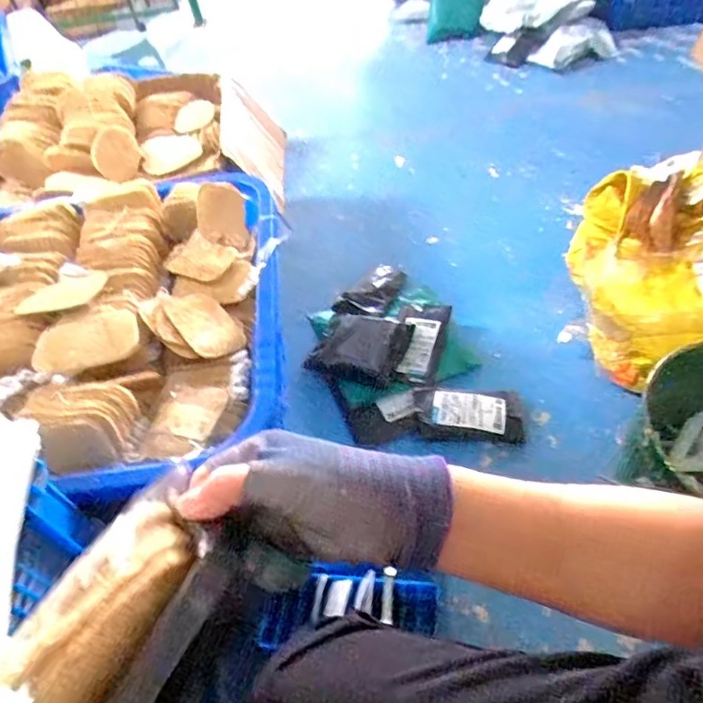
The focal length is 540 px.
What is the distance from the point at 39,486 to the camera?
17.94 inches

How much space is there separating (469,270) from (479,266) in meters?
0.026

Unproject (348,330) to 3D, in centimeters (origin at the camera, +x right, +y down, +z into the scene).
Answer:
(-0.6, -4.2, 109.7)

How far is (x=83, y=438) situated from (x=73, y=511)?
7.2cm

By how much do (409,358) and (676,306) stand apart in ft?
1.536

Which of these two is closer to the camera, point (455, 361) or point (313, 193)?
point (455, 361)

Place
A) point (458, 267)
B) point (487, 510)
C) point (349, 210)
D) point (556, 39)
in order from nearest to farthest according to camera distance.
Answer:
point (487, 510), point (458, 267), point (349, 210), point (556, 39)

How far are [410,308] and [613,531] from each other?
0.901 meters

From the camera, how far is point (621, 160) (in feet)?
6.842

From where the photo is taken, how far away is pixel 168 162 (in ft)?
3.356

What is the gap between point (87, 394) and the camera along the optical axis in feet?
1.856

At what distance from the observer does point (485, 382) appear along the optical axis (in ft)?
3.426

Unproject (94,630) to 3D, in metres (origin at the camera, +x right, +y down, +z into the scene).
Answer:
(-0.101, 0.110, 0.214)

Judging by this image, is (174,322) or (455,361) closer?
(174,322)

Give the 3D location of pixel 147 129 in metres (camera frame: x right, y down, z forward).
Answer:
(-0.453, -0.494, 1.199)

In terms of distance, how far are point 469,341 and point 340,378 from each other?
0.948ft

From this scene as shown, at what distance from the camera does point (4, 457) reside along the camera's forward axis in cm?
40.2

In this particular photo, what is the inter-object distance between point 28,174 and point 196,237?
507mm

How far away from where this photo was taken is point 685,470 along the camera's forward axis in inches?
30.10

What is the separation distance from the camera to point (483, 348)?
110.9 centimetres

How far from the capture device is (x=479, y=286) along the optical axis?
4.318ft

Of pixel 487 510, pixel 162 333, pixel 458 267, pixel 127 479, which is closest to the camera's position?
pixel 487 510
